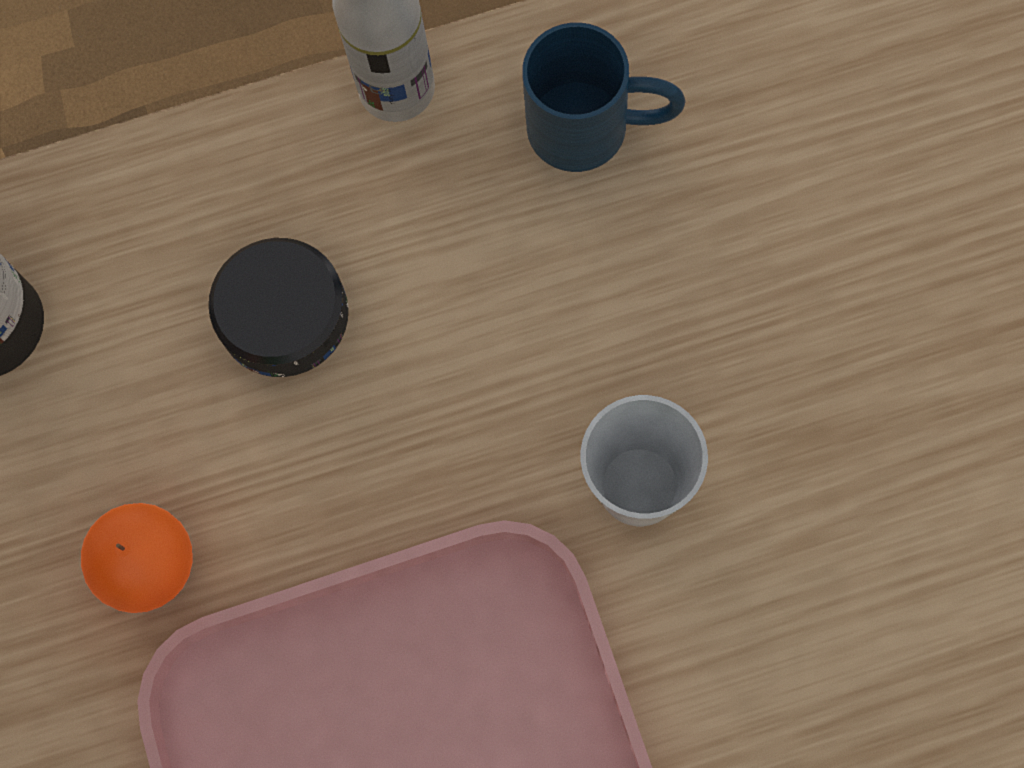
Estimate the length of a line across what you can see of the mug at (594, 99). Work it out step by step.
Real size ≈ 8.9 cm
Opposite edges: (549, 30), (622, 142)
Size in pixels = √((622 - 549)² + (142 - 30)²) = 134 px
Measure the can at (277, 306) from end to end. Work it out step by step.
Real size ≈ 8.8 cm
Opposite edges: (247, 245), (309, 369)
Size in pixels = √((309 - 247)² + (369 - 245)²) = 139 px
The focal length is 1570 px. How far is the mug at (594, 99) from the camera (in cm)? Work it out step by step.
Depth = focal length · real size / size in pixels = 1570 · 8.9 / 134 = 104.3 cm
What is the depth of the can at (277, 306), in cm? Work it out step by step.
Depth = focal length · real size / size in pixels = 1570 · 8.8 / 139 = 99.4 cm
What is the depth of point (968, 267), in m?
1.004
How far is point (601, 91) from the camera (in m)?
1.046
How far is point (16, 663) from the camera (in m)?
0.959
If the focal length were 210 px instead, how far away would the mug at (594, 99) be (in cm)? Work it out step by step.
Depth = focal length · real size / size in pixels = 210 · 8.9 / 134 = 13.9 cm
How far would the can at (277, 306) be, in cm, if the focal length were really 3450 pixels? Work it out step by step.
Depth = focal length · real size / size in pixels = 3450 · 8.8 / 139 = 218.4 cm
